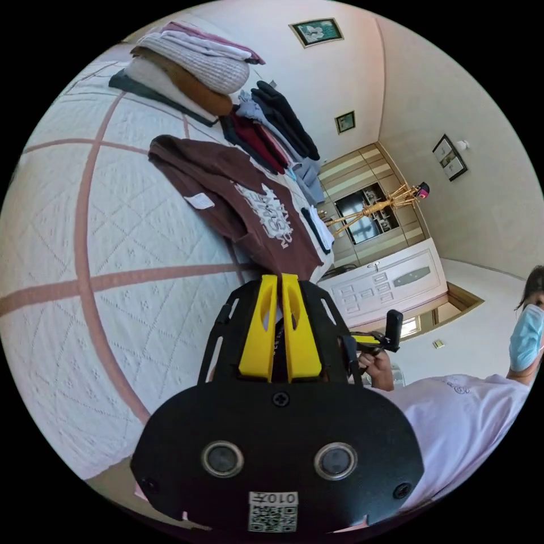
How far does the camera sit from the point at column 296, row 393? About 4.8 cm from the camera.
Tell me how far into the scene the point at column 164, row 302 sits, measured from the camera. Maybe 13.1 cm.
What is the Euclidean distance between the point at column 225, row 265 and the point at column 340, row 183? It comes to 437.4 cm.
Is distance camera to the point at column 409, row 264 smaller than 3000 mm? yes
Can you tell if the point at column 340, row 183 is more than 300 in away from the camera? no
